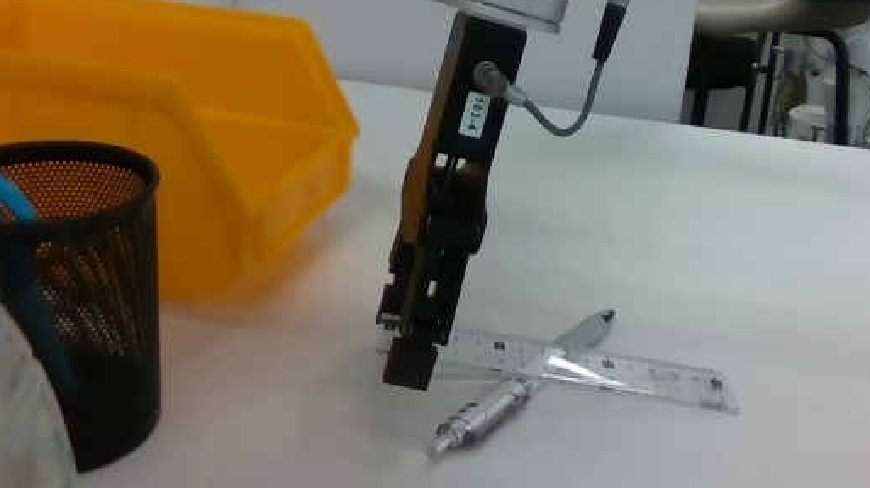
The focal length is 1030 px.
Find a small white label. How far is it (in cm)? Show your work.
Location: (477, 105)
Opposite edges: (469, 137), (480, 94)
Size in the image = sqrt((480 - 469)**2 + (137 - 94)**2) = 44 px
Physical size ~ 1.6 cm
Depth = focal length * physical size / size in the image = 1030 * 1.6 / 44 = 37.5 cm
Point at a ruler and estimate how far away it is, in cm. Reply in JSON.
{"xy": [502, 354], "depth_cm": 47.3}
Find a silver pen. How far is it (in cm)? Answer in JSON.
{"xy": [511, 393], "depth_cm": 44.1}
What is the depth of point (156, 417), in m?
0.415
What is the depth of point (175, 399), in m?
0.435
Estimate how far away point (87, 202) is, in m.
0.423
